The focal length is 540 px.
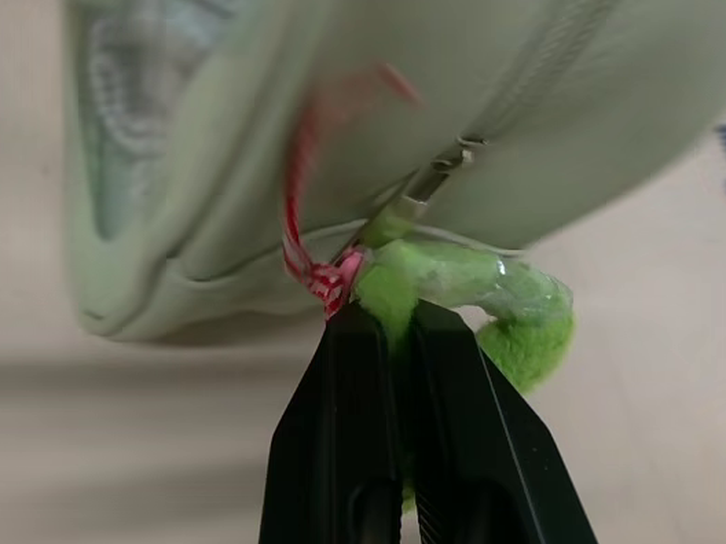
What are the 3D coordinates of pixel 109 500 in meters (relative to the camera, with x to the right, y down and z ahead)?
(-0.064, 0.058, 0.135)

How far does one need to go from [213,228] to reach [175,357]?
0.069 meters

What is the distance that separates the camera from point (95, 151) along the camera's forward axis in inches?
6.18

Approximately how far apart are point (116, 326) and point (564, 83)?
12.5 cm

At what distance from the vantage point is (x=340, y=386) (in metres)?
0.069

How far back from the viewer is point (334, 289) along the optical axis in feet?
0.310

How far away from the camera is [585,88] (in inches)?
3.38

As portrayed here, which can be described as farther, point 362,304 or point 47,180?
point 47,180

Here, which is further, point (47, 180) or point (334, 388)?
point (47, 180)

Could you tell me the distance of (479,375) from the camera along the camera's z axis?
0.072 metres

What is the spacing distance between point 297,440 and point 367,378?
0.038 feet

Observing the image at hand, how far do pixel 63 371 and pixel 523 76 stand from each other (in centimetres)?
13.1

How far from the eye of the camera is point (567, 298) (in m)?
0.105

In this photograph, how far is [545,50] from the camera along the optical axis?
0.077m

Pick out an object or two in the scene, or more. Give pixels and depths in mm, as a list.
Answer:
- zipper slider (433,182): 98 mm
- green plush keychain (509,305): 100 mm
- small red ribbon (321,275): 96 mm

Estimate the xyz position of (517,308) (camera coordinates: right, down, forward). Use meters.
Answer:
(0.028, 0.007, 0.101)

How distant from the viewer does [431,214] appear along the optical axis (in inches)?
4.02

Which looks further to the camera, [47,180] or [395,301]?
[47,180]
